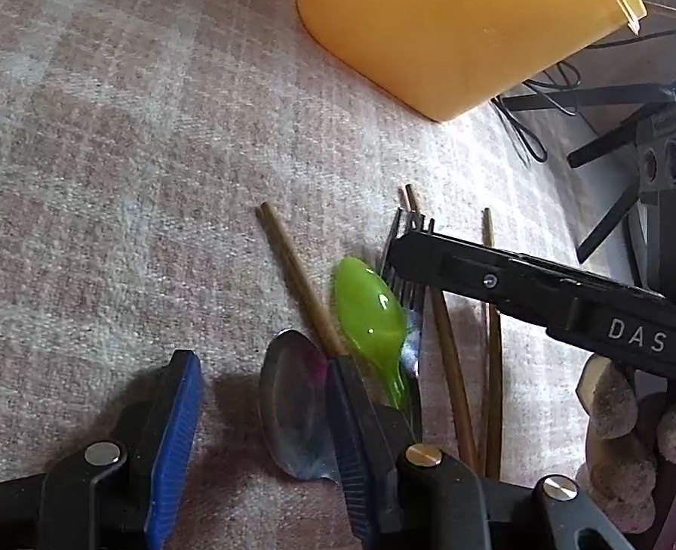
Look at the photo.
> Looking at this photo, what's the depth of the spot at <550, 489>?
0.073 m
> I want to know how far the spot at <631, 79> is from the camera.
0.563 m
> Between the spot at <550, 489> and the spot at <18, 9>, how far is it?
0.199 m
> Depth to the spot at <518, 297>, please.
0.154 m
> distance the spot at <518, 297> and the spot at <554, 150>
0.336 m
> Determine whether the spot at <1, 86> or the spot at <554, 150> is closer to the camera.
The spot at <1, 86>
> Depth estimate for the spot at <92, 113>, please.
0.123 m
> Give me the direct distance from the spot at <92, 113> to the spot at <1, 86>.
0.031 m
